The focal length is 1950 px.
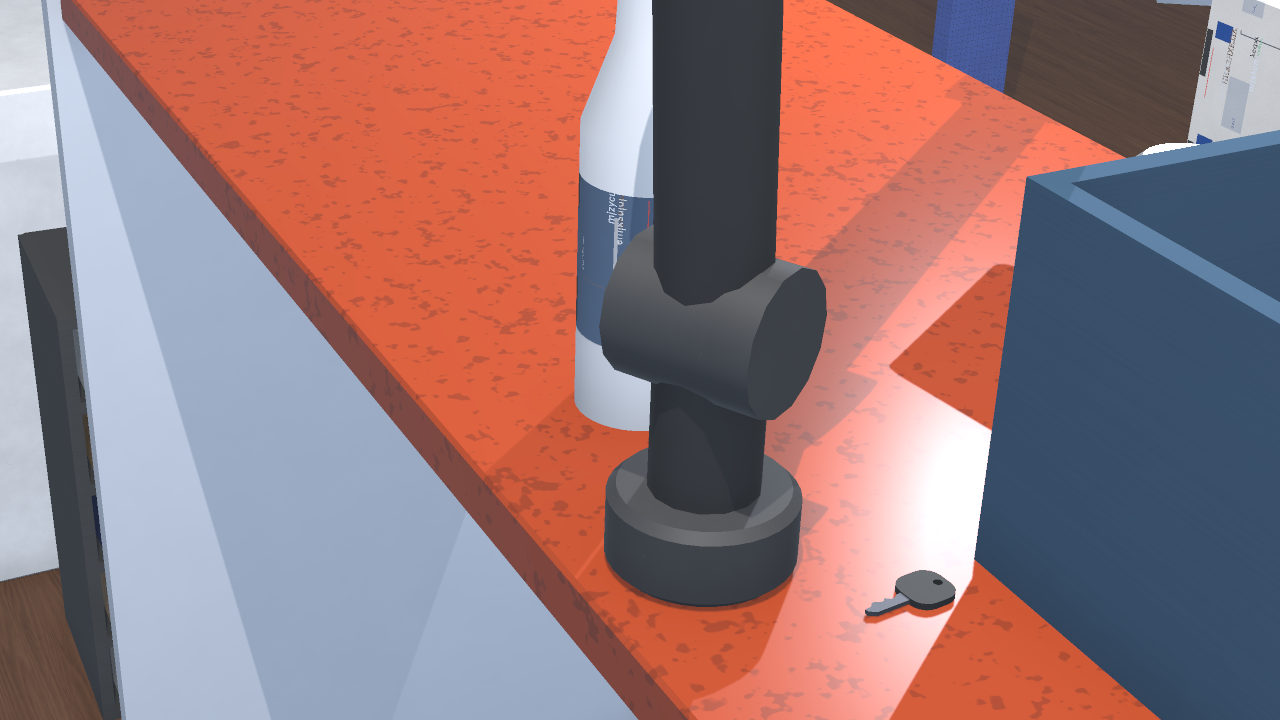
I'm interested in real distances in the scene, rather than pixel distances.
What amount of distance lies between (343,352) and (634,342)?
0.979 feet

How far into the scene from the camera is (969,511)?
0.837 metres

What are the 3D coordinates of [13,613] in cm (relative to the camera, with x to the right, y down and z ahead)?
(-71.1, 28.8, 221.6)

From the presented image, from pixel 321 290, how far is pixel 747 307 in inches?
14.21

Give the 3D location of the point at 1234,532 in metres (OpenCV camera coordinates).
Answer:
(0.201, 0.058, 0.660)

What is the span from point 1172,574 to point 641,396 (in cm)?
27.2

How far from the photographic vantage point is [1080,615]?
74.6cm

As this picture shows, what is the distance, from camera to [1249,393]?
641mm

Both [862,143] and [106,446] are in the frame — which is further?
[106,446]

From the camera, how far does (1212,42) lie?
89.4 cm

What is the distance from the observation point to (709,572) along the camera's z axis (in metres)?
0.755

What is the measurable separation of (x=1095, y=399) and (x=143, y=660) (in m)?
1.220

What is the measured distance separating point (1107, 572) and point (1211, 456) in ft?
0.266

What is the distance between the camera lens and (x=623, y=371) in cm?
75.8

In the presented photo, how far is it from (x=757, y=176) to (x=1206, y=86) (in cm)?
30.8

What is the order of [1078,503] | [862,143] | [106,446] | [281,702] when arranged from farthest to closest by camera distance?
[281,702] > [106,446] > [862,143] > [1078,503]

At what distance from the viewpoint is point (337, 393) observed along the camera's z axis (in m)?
1.715

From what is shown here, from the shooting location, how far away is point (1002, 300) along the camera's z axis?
102.2 cm

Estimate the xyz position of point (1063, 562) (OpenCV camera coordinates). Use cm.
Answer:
(16.3, 7.8, 75.0)

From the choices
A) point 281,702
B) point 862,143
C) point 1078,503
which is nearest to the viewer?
point 1078,503

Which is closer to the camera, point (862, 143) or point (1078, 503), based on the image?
point (1078, 503)

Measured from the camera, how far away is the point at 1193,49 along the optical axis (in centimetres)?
414.6

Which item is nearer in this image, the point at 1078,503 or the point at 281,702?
the point at 1078,503
